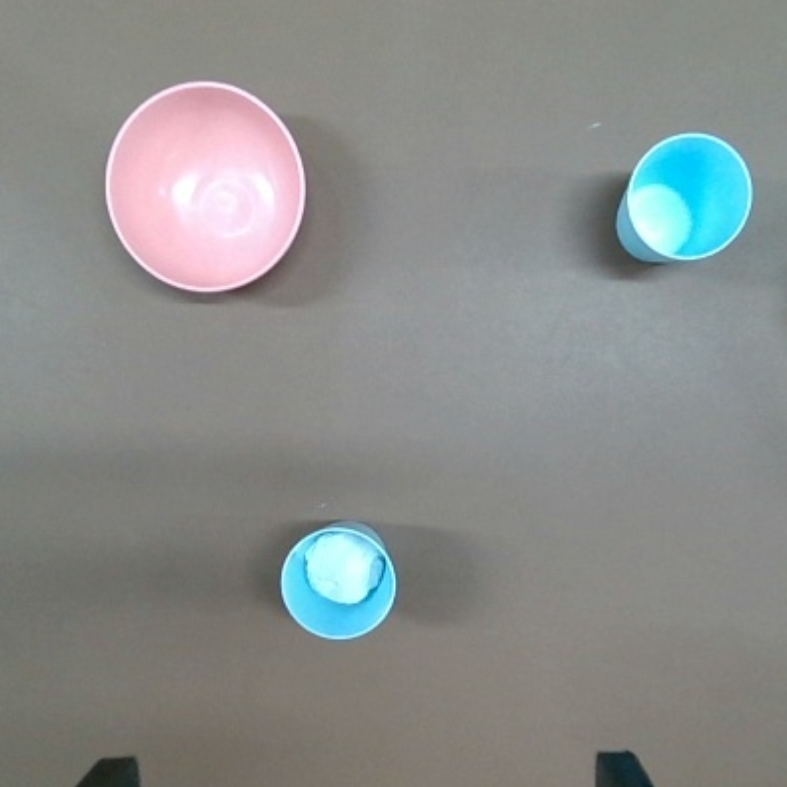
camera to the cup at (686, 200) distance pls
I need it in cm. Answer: 54.0 cm
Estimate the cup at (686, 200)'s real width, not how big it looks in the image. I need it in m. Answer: 0.084 m
